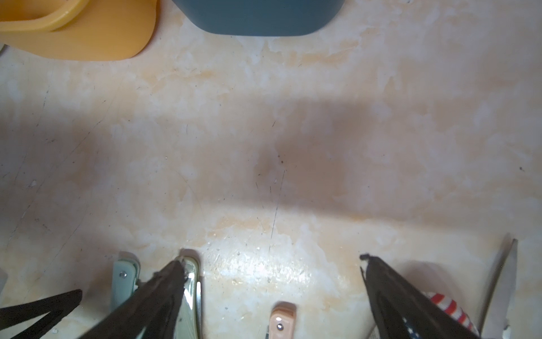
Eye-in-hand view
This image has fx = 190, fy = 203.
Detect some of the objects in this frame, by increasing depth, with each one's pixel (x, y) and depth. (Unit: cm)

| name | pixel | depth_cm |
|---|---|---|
| red white striped object | [449, 306] | 12.9 |
| dark blue plastic container | [252, 17] | 13.9 |

